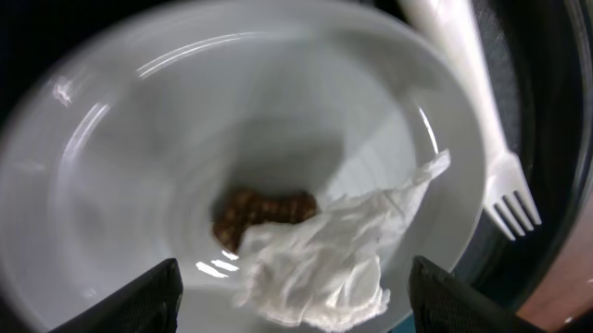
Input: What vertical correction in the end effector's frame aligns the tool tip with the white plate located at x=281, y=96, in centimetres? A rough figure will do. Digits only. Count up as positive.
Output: 5
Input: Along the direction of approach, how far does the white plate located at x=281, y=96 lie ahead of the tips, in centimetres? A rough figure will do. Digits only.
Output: 4
